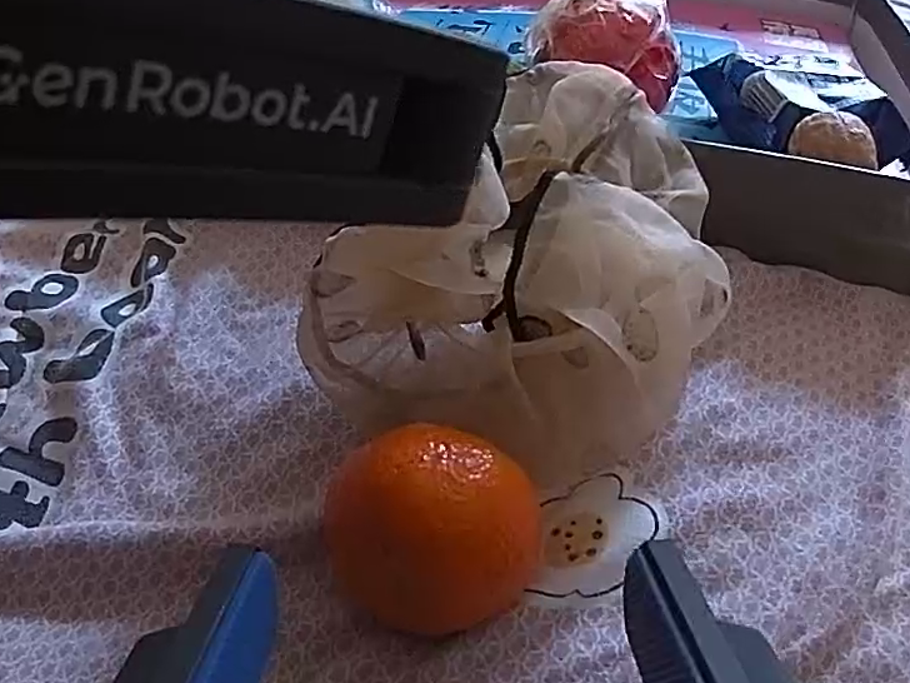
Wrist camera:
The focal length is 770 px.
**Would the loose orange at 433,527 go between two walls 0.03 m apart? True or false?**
false

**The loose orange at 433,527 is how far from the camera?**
0.130 m

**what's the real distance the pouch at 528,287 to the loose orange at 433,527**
0.048 m

